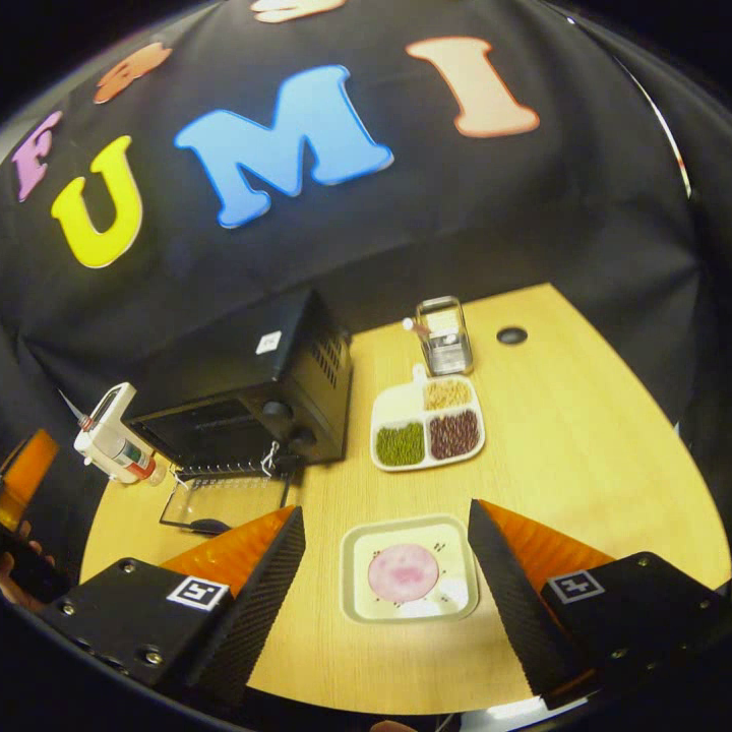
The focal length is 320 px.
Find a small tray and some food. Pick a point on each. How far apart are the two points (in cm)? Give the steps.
Small tray: pixel (402, 410), depth ≈ 48.2 cm
Food: pixel (455, 433), depth ≈ 42.1 cm
Offset across the image ≈ 7.5 cm
Depth offset = 48.2 - 42.1 = 6.1 cm
Distance = sqrt(offset across the image^2 + depth offset^2) = sqrt(7.5^2 + 6.1^2) = 9.7 cm
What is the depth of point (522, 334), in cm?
54.6
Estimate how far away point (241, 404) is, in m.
0.368
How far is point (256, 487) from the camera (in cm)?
46.3
